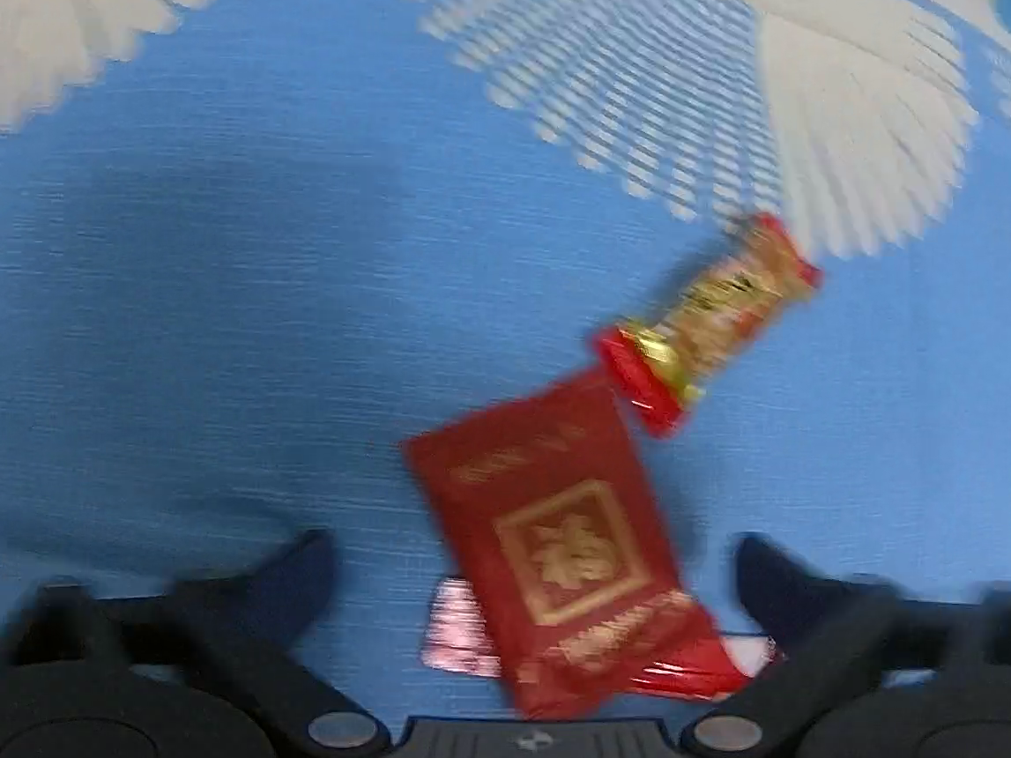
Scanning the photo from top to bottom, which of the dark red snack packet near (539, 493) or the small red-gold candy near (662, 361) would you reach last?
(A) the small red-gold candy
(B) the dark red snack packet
B
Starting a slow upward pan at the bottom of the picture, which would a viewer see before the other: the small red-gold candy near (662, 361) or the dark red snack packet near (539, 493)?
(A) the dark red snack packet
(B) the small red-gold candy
A
